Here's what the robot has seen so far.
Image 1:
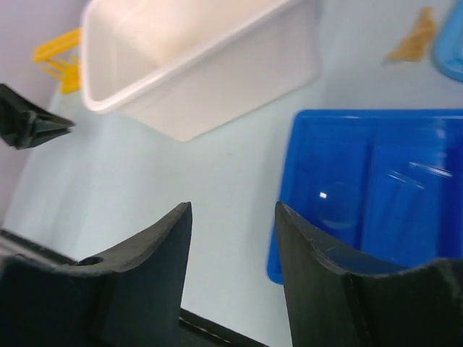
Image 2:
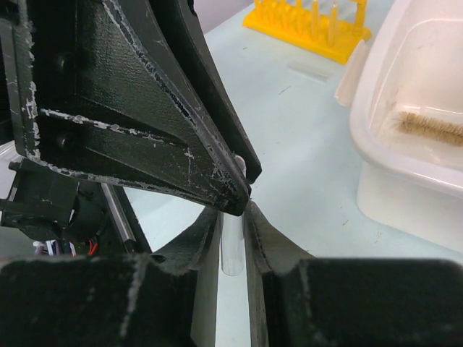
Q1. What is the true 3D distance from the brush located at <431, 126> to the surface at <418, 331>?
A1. Around 42.4 centimetres

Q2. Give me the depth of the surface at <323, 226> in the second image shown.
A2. Around 35.6 centimetres

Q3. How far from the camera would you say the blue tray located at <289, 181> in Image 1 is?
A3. Around 32.0 centimetres

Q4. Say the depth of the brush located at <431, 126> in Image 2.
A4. Around 36.9 centimetres

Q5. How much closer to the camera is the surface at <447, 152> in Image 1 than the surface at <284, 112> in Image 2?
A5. 12.7 centimetres

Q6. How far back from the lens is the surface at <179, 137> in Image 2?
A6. Around 10.0 centimetres

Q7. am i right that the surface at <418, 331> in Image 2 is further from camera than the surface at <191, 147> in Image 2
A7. No

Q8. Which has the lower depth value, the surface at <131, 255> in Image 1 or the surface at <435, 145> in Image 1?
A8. The surface at <131, 255> in Image 1

